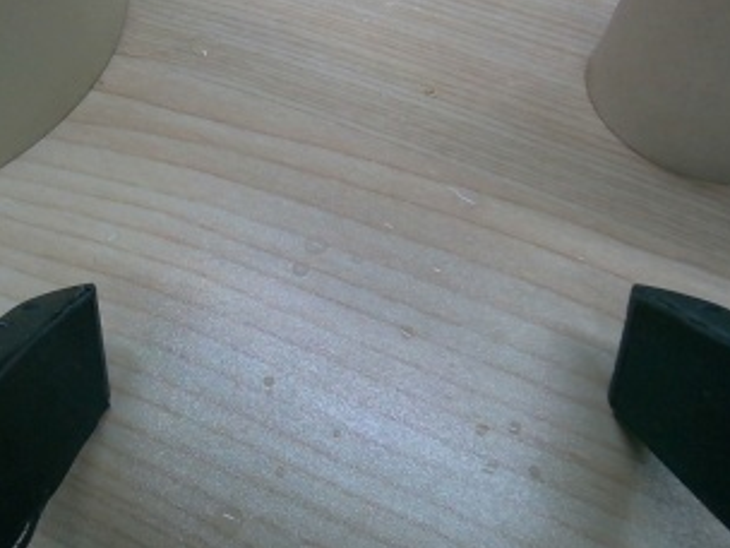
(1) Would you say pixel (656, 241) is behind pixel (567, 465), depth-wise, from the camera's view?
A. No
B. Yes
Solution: B
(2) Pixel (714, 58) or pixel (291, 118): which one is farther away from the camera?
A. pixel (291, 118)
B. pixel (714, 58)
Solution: A
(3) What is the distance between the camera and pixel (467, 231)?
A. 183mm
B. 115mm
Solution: B
